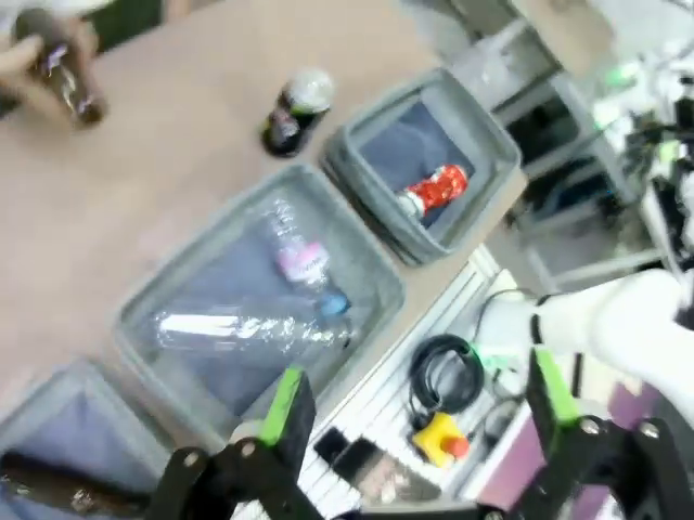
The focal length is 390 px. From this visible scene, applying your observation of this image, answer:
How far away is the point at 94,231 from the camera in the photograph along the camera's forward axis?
0.401m

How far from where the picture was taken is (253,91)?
1.720 ft

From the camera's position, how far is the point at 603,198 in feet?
4.714

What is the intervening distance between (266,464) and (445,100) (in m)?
0.676

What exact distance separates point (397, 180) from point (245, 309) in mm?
303

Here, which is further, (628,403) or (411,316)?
(628,403)

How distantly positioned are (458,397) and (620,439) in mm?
692

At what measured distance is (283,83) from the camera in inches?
21.59

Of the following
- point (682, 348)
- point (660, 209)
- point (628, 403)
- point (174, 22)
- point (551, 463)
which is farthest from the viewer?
point (660, 209)

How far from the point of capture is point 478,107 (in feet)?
1.996

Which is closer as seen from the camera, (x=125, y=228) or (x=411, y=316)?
(x=125, y=228)

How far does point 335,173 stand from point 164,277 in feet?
0.915

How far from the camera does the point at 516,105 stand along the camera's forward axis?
1.513 m

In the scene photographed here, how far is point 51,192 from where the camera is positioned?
1.251 feet

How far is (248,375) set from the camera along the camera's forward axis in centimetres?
44.7

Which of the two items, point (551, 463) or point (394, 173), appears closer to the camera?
point (551, 463)

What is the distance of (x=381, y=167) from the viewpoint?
585 mm

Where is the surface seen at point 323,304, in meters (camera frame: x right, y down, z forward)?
(-0.030, 0.050, 0.497)

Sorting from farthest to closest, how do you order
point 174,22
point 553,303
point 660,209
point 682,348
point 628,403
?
point 660,209 → point 628,403 → point 553,303 → point 174,22 → point 682,348

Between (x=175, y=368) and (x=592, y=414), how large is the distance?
0.416 metres

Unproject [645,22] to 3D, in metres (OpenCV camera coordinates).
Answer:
(1.656, -1.352, 1.395)

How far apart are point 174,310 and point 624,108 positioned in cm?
161.9

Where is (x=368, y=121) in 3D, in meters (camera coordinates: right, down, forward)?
(0.031, -0.216, 0.563)
